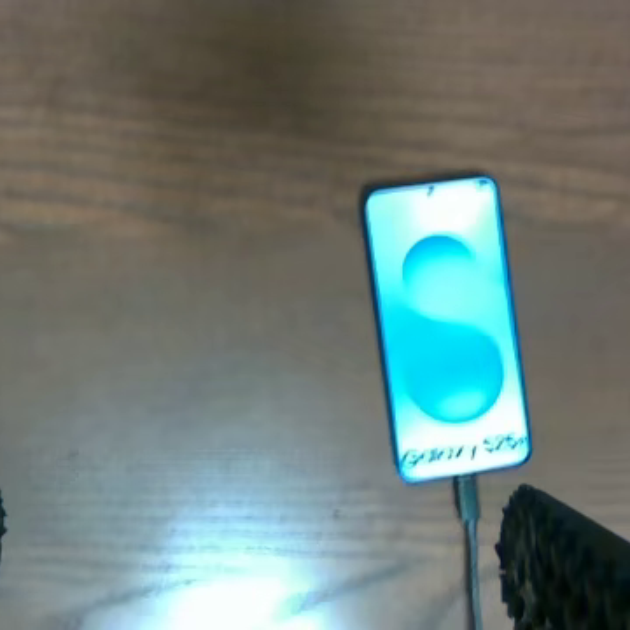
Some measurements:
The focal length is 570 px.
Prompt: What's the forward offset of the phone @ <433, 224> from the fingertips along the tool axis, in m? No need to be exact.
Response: 0.22 m.

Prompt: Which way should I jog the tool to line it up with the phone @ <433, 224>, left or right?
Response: Right.

